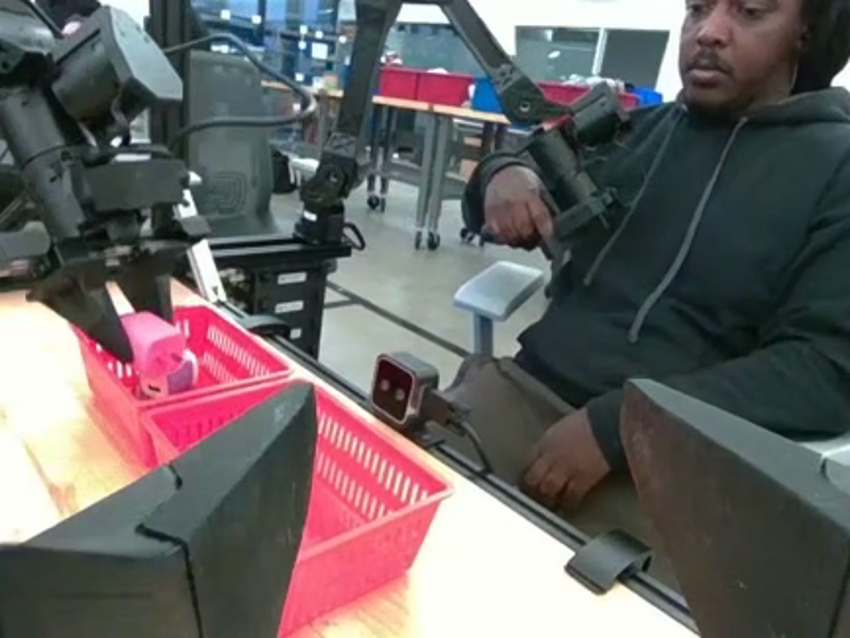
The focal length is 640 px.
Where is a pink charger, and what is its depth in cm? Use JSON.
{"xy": [163, 362], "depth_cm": 45.5}
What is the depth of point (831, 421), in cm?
49.2
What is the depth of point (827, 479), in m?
0.068
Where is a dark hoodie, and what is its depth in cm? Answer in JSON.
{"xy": [737, 295], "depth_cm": 58.1}
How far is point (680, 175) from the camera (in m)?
0.650
